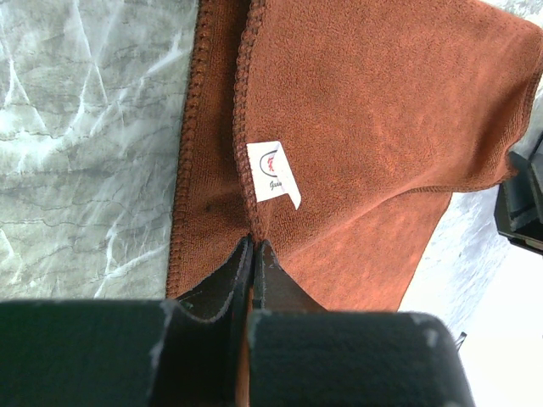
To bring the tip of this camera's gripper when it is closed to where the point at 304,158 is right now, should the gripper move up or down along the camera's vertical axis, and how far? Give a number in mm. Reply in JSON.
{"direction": "up", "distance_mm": 43}

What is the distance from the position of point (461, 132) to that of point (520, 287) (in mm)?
546

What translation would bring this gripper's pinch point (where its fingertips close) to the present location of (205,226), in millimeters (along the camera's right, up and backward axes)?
(-27, 7, -22)

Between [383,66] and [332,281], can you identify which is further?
[332,281]

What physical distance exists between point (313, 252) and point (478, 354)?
72.3cm

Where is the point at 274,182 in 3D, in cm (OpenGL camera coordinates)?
(0.2, 1.2, -16.9)

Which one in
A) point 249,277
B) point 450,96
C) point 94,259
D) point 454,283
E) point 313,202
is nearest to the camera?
point 249,277

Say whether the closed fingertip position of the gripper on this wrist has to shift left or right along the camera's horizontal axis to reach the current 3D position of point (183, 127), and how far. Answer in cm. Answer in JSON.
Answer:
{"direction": "left", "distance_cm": 3.1}

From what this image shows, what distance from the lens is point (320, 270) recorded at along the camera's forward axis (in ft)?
0.837

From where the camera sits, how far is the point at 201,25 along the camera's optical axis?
0.129 m

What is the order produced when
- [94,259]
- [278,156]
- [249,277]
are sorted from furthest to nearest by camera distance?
1. [278,156]
2. [94,259]
3. [249,277]

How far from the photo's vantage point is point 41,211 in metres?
0.125

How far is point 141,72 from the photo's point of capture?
124 millimetres

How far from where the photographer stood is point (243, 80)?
14.3 cm

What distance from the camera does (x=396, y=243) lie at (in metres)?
0.315

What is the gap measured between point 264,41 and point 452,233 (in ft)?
1.170

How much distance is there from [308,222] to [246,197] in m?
0.048

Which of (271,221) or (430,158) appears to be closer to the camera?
(271,221)

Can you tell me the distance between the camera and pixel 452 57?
22.3 centimetres

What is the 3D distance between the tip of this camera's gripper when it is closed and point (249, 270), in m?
0.047

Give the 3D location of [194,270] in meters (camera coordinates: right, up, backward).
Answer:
(-0.041, -0.035, -0.180)

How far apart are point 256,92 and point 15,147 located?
95 millimetres

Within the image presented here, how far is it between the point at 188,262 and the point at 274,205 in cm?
5.4

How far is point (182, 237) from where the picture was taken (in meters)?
0.167

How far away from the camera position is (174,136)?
14.3 cm

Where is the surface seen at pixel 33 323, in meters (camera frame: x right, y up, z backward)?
(-0.023, -0.012, -0.032)

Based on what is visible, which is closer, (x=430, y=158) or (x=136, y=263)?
(x=136, y=263)
